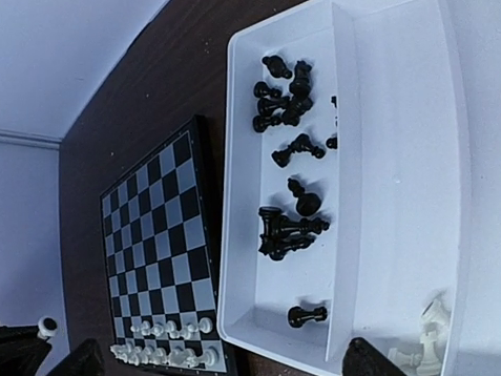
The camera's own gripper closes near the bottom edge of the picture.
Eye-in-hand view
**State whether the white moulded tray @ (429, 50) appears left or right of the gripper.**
For the white moulded tray @ (429, 50), it's right.

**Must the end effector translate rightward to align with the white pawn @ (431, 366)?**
Yes

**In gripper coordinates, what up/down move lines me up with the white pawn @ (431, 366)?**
Move 0.090m down.

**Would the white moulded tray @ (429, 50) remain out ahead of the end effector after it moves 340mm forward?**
No

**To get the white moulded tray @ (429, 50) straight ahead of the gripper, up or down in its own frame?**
Move up.

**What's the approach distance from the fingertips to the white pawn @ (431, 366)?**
0.045m more.

